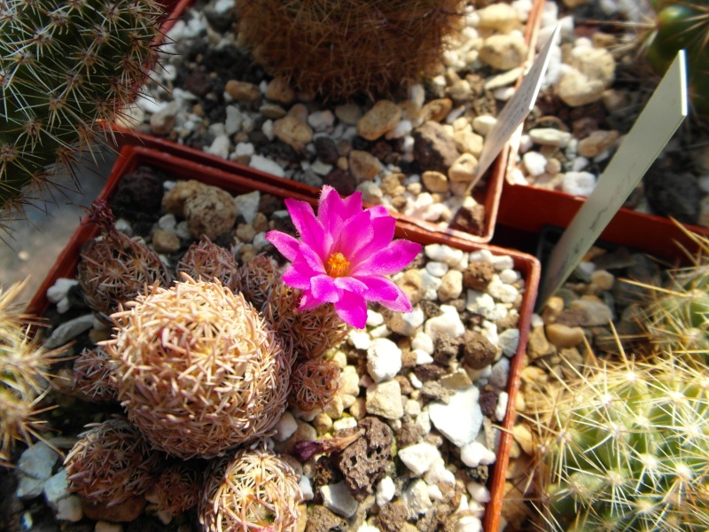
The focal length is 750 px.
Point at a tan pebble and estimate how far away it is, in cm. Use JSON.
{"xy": [378, 120], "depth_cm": 16.2}
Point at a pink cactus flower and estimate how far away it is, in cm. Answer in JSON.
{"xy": [344, 256], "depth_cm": 11.7}
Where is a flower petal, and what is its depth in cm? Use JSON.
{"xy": [388, 259], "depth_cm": 11.5}
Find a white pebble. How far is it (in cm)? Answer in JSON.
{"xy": [419, 457], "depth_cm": 13.1}
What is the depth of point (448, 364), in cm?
14.2
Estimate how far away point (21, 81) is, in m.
0.111
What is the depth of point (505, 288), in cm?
14.9
